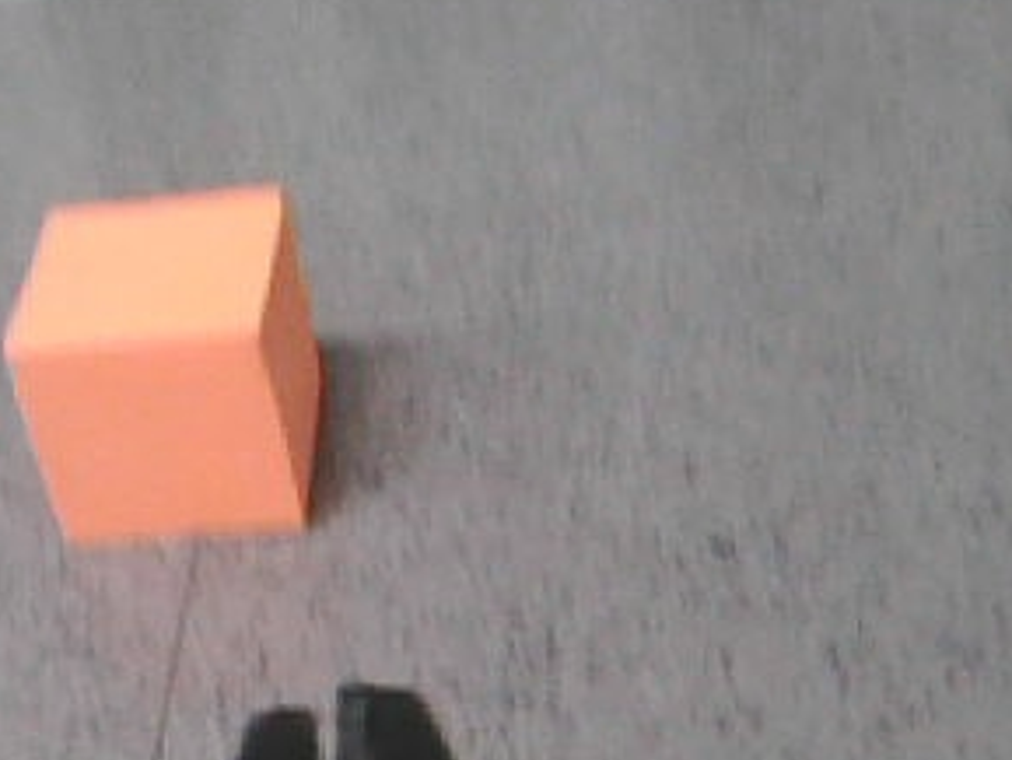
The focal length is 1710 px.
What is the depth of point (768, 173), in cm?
51.7
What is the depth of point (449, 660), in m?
0.376
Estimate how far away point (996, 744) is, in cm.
33.7
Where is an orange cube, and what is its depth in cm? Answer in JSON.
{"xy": [159, 334], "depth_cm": 38.6}
